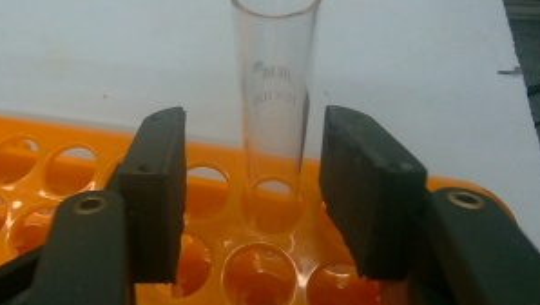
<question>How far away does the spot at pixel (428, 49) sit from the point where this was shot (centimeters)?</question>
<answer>21.0</answer>
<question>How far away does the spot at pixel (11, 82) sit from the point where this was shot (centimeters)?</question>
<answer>20.8</answer>
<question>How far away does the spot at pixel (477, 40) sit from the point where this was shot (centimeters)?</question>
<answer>21.2</answer>
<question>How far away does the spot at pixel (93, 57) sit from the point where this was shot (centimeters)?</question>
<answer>21.6</answer>
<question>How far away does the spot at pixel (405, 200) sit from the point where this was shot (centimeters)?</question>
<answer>7.7</answer>
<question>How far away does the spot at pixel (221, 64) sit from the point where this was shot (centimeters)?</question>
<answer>21.0</answer>
